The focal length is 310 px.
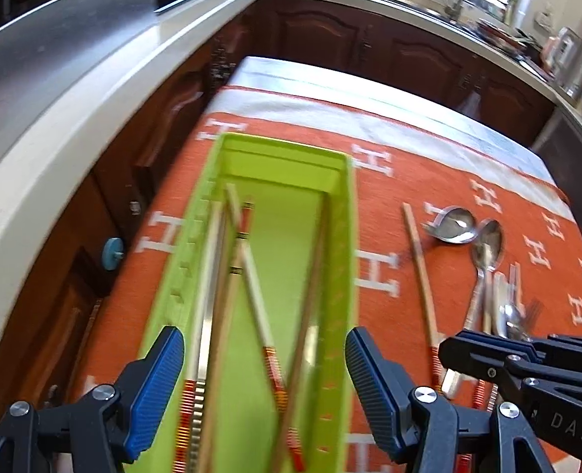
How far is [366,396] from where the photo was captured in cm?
8.8

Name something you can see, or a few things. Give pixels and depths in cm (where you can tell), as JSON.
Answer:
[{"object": "sink counter", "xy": [437, 5]}, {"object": "lime green tray", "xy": [342, 235], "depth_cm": 23.2}, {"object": "single chopstick", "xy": [419, 266], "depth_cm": 26.6}, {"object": "steel panel", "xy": [27, 80], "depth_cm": 14.5}]

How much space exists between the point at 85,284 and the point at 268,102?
31.2 cm

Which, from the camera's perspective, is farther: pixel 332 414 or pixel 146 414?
pixel 332 414

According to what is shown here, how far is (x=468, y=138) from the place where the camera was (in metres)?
0.455

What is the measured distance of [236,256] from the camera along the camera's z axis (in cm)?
23.5

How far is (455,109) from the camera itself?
920 millimetres

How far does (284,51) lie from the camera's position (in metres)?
0.859

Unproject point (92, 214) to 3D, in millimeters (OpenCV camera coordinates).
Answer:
(-185, -24, 246)

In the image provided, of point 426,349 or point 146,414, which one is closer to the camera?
point 146,414

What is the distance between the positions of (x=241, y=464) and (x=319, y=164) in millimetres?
246

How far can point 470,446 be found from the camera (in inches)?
2.36

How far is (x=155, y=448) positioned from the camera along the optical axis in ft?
0.478

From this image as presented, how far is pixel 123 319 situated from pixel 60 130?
0.147 m

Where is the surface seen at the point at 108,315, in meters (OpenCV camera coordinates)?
(-0.135, 0.057, 0.194)

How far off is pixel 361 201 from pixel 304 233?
0.078 m

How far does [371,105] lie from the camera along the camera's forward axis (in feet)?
1.430

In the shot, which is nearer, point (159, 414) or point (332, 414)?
point (159, 414)
